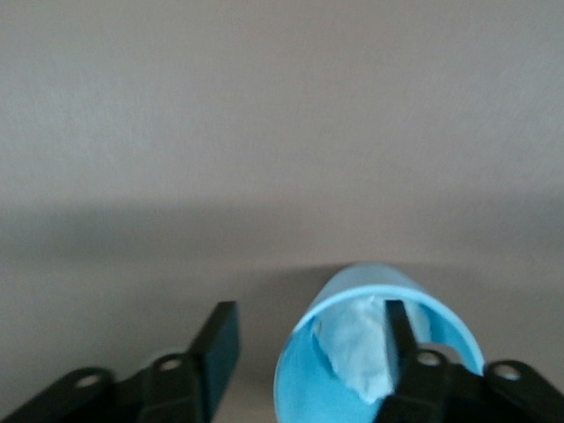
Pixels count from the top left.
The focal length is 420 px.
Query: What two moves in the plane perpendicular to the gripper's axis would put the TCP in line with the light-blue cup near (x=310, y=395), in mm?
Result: left: 2, down: 46
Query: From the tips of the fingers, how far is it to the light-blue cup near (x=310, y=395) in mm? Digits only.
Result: 49
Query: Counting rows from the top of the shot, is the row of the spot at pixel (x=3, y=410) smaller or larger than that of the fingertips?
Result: larger
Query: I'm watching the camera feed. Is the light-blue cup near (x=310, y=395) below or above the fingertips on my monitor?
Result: below
